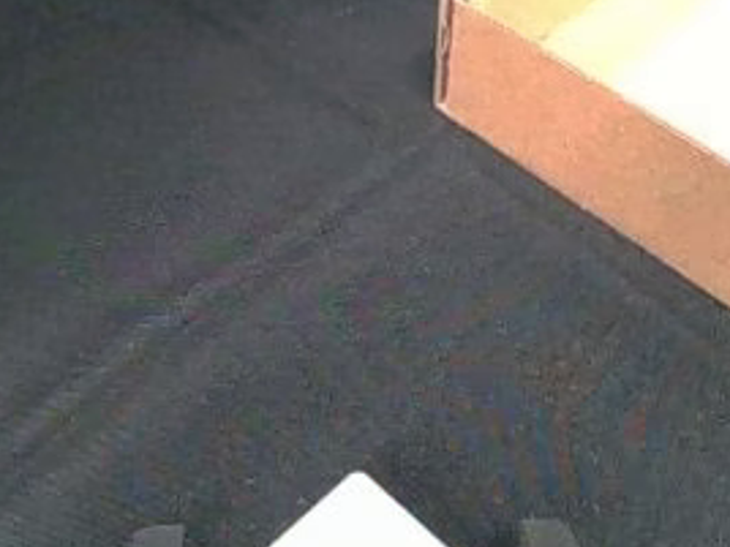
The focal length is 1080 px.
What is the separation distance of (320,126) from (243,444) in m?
0.085

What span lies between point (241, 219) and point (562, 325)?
7.5 centimetres

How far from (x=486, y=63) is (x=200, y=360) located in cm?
9.1

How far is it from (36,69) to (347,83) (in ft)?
0.264

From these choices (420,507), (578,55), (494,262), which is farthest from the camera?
(578,55)

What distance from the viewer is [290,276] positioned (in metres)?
0.238

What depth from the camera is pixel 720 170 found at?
21.2 cm

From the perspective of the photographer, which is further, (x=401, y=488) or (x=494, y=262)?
(x=494, y=262)

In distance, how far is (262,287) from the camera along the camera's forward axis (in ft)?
0.775

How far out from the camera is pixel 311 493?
0.692 feet

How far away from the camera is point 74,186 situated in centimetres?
24.9

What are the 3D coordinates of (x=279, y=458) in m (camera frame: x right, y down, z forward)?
(-0.017, 0.036, 0.214)

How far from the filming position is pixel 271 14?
283mm

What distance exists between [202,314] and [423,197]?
0.059 m

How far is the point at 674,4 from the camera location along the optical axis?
28.7cm

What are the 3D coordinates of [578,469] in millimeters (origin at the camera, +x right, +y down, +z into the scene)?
(41, 38, 216)

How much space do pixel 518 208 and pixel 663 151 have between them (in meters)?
0.040

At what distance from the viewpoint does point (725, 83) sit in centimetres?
27.1

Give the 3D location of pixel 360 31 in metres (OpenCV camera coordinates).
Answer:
(-0.001, -0.064, 0.281)

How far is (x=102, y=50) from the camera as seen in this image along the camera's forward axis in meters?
0.274

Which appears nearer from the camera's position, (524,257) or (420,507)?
(420,507)

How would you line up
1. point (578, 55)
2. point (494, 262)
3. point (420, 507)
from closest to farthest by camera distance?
point (420, 507)
point (494, 262)
point (578, 55)
